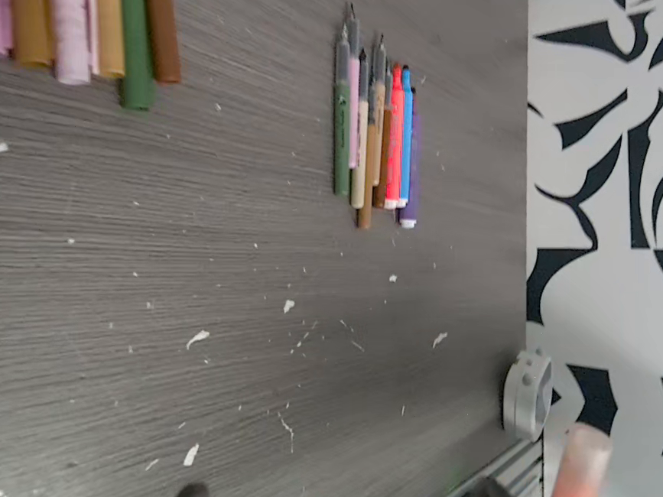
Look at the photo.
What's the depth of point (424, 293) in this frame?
roughly 51 cm

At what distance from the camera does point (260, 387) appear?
roughly 34 cm

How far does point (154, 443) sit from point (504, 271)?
roughly 53 cm

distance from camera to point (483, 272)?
roughly 63 cm

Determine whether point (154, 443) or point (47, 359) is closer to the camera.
point (47, 359)

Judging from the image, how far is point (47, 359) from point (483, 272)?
roughly 51 cm

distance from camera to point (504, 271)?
roughly 69 cm

